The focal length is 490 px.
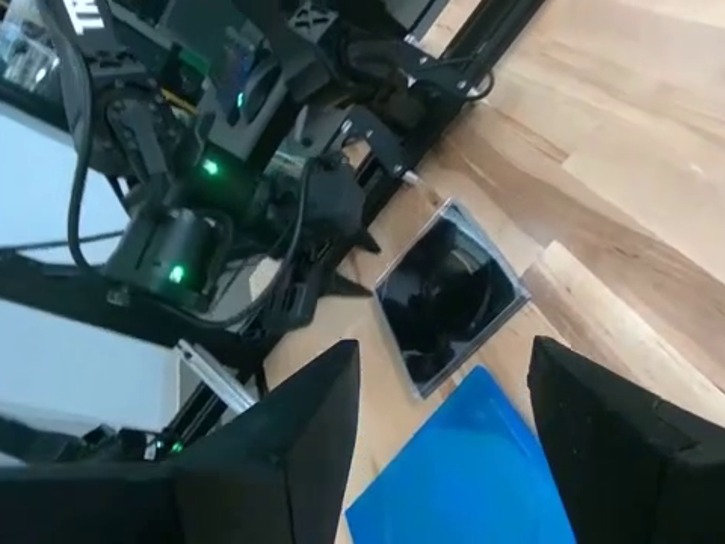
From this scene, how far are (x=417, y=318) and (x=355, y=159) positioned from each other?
0.920 ft

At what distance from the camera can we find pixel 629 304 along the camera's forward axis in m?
0.293

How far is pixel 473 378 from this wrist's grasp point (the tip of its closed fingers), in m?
0.268

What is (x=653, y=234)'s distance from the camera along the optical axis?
0.298 metres

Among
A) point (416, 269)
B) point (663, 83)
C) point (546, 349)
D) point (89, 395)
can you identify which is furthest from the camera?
point (89, 395)

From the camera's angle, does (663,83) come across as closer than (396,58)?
Yes

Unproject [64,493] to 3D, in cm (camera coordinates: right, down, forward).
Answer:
(-2.1, 1.6, 3.6)

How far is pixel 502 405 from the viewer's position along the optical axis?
331 mm

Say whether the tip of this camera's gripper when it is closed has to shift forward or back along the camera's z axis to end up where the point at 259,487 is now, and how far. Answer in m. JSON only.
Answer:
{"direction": "back", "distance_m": 0.057}

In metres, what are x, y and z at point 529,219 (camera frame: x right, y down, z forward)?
(0.135, -0.042, 0.384)

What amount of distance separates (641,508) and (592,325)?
27.1 centimetres

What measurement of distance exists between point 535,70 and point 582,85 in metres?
0.066

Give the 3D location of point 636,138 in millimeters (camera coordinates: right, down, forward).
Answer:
(196, -95, 334)

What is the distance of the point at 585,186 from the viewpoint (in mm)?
353

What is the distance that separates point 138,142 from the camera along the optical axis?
1.129 feet

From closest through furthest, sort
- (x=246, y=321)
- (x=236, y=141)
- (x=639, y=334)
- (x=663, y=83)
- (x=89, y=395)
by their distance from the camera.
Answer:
(x=639, y=334) → (x=663, y=83) → (x=246, y=321) → (x=236, y=141) → (x=89, y=395)

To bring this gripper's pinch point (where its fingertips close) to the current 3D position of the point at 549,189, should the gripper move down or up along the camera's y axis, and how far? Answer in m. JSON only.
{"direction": "up", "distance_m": 0.085}

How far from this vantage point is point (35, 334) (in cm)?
254.4

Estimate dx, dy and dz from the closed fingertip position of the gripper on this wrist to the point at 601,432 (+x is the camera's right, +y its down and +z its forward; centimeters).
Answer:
(1.7, 0.5, -3.9)

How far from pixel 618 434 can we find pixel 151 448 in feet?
2.528

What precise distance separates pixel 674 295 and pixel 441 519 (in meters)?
0.210

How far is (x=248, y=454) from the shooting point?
5.9 cm

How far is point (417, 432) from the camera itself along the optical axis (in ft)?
1.251

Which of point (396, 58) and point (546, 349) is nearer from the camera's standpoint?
point (546, 349)

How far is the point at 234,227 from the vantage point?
39.7 centimetres

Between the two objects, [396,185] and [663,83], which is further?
[396,185]

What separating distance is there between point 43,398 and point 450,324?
2652 mm
